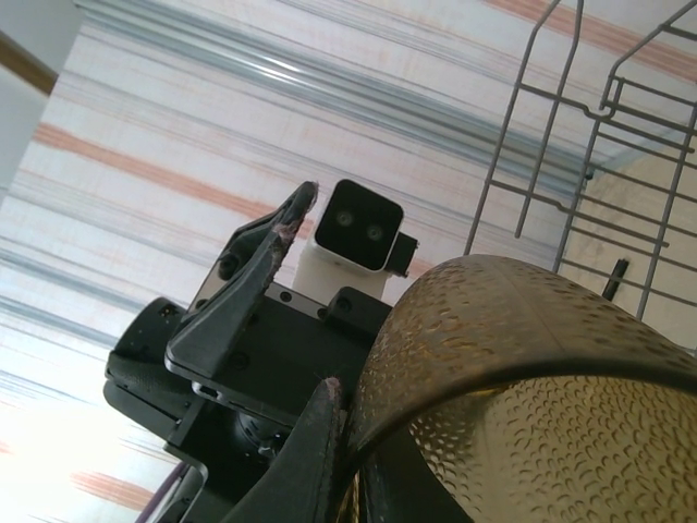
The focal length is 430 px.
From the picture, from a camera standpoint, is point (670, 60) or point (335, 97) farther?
point (335, 97)

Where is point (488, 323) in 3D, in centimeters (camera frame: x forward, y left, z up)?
(7.6, -2.5, -1.1)

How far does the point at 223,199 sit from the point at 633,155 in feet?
2.113

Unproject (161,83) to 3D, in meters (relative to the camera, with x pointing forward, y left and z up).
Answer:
(0.761, 0.329, 0.313)

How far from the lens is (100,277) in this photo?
0.735 meters

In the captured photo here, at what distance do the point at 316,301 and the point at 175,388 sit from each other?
10.7 centimetres

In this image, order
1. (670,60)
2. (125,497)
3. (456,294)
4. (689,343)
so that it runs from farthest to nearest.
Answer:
(125,497) > (670,60) > (689,343) > (456,294)

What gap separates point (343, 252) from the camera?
22.5cm

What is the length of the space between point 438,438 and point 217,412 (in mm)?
170

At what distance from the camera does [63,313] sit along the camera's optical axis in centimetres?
72.7

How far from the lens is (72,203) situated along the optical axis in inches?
29.23

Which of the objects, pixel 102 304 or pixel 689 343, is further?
pixel 102 304

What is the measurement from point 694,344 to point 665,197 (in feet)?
0.641

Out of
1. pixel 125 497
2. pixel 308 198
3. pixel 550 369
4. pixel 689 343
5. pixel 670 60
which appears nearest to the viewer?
pixel 550 369

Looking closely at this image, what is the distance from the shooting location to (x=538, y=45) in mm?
509

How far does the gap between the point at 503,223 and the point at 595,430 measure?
0.689 metres

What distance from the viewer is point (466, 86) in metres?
0.647

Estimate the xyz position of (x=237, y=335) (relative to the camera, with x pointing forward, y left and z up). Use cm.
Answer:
(15.6, 3.9, -2.8)

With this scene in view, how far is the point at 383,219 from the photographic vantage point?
0.752ft

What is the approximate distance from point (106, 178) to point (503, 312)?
820mm

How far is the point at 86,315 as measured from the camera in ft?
2.391

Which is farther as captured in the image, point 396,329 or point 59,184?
point 59,184

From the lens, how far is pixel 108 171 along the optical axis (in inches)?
29.48
